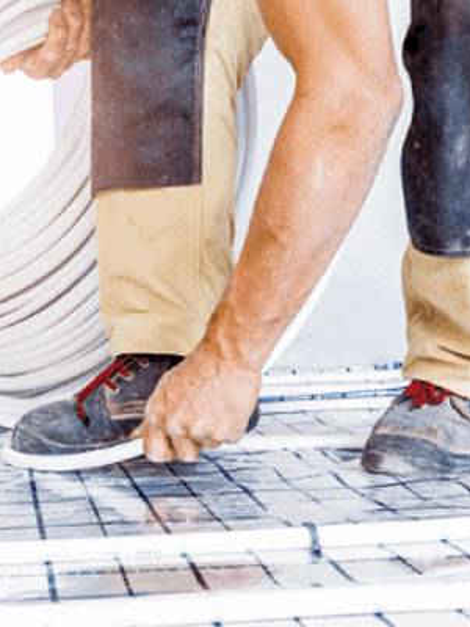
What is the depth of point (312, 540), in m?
1.01
